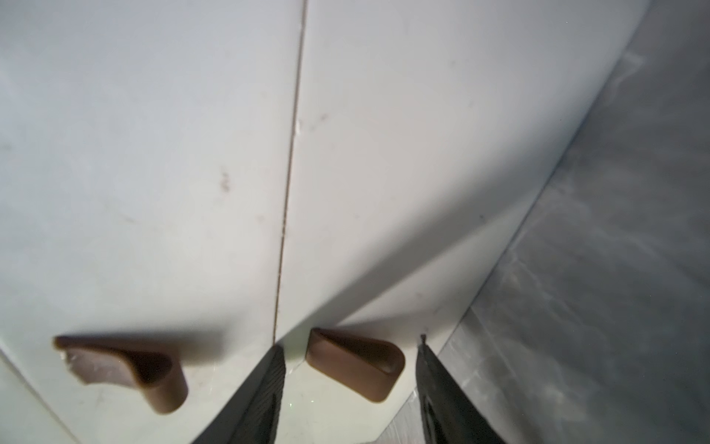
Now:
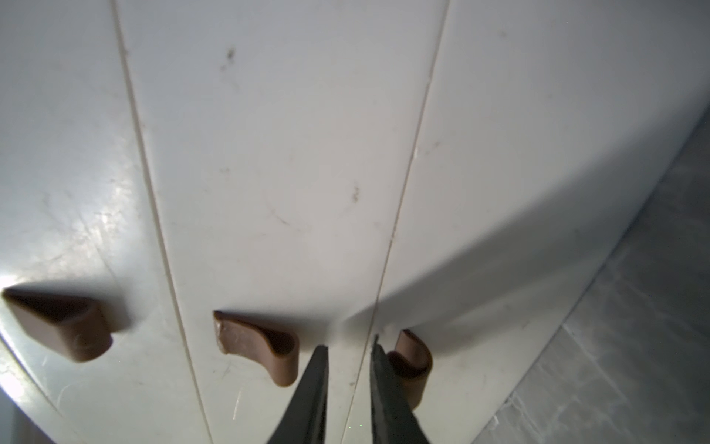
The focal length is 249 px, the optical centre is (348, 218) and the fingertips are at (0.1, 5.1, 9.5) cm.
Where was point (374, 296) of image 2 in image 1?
[273, 300]
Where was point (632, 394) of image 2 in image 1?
[520, 369]
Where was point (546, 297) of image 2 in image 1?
[456, 281]
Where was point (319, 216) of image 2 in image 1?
[182, 212]
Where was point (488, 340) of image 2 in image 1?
[402, 327]
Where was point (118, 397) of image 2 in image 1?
out of view
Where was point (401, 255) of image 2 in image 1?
[298, 254]
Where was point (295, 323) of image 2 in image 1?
[177, 338]
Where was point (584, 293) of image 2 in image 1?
[489, 276]
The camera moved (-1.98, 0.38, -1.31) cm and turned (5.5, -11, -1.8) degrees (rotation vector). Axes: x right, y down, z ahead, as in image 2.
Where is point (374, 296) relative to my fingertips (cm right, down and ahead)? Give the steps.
In image 1: (273, 300)
Lens distortion: small
Corrected for the turn = (273, 300) rotated by (-5.5, 11, 1.8) degrees = (318, 322)
Shift in x = 318 − 374 = -56 px
Pixels from centre = 318 − 348 = -30 px
Depth = (focal length × move right − pixels from centre × move ahead) / shift = (249 × (-1.98) − (-30) × (-1.31)) / (-56) = (-493.02 − 39.3) / (-56) = -532.32 / (-56) = 9.5 cm
Right of the camera ≈ 1.0 cm
Down from the camera ≈ 2.8 cm
Offset = (right, down, depth) − fingertips = (1.0, 2.8, 9.5) − (0.1, 5.1, 9.5) = (0.9, -2.3, 0.0) cm
Is that point where the fingertips would close? no
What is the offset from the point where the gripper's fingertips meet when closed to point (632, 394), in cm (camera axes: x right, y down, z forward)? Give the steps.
In image 1: (520, 369)
Lens distortion: small
Corrected for the turn = (520, 369) rotated by (-5.5, 11, 1.8) degrees = (614, 444)
Shift in y = 444 − 394 = 50 px
Pixels from centre = 444 − 218 = 226 px
Depth = (focal length × move down − pixels from centre × move ahead) / shift = (249 × 0.38 − 226 × (-1.31)) / 50 = (94.62 − (-296.06)) / 50 = 390.68 / 50 = 7.8 cm
Right of the camera ≈ 9.0 cm
Down from the camera ≈ 5.2 cm
Offset = (right, down, depth) − fingertips = (9.0, 5.2, 7.8) − (0.1, 5.1, 9.5) = (8.9, 0.1, -1.7) cm
Is that point where the fingertips would close? no
